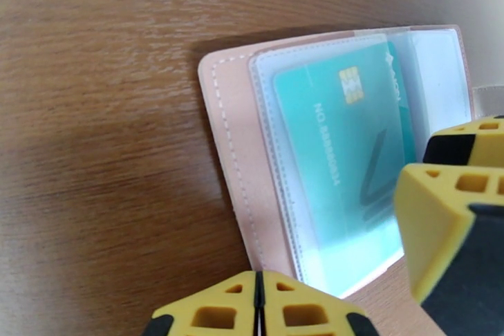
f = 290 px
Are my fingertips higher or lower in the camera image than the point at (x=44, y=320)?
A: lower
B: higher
B: higher
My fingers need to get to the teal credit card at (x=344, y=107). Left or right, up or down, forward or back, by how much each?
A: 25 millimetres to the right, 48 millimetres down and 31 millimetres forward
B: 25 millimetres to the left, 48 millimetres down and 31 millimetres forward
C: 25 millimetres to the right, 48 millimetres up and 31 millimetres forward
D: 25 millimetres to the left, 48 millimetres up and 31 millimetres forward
C: 25 millimetres to the right, 48 millimetres up and 31 millimetres forward
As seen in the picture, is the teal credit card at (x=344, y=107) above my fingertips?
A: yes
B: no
A: yes
